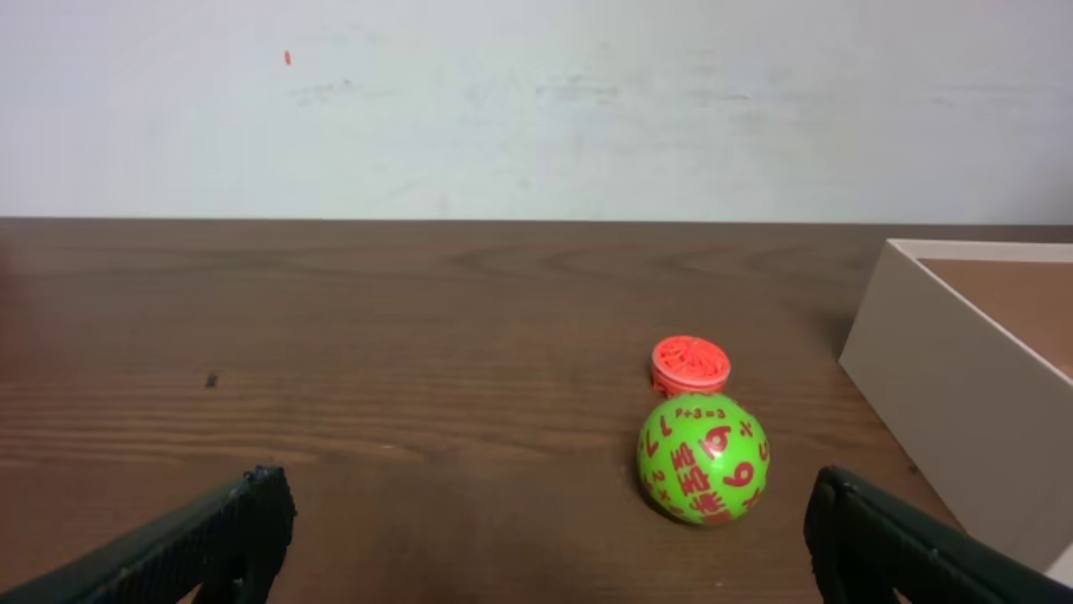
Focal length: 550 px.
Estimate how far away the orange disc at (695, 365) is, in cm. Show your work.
Actual size ≈ 5.1 cm
Edges: (653, 365), (730, 365)
Size in the image = 730 − 653 = 77 px
Distance from the camera = focal length × actual size ÷ size in the image = 550 × 5.1 ÷ 77 = 36.4 cm
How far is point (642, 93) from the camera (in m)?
0.550
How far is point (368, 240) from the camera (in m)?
0.567
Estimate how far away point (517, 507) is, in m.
0.295
